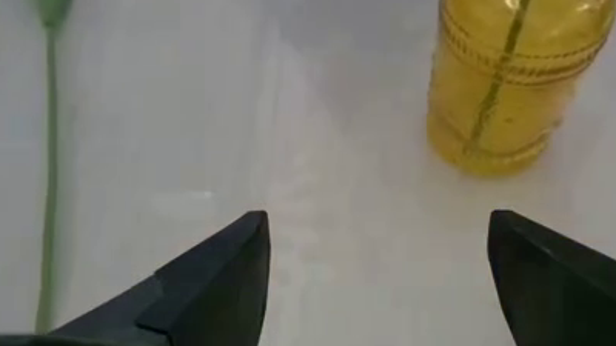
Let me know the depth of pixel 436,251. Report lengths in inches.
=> Around 9.3 in.
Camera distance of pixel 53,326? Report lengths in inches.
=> About 9.3 in from the camera.
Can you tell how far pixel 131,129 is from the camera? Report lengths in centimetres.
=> Looks like 28.6 cm.
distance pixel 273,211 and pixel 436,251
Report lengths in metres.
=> Just about 0.082 m.
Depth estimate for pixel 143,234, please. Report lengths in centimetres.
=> Roughly 25.4 cm from the viewpoint.
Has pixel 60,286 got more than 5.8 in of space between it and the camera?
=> Yes
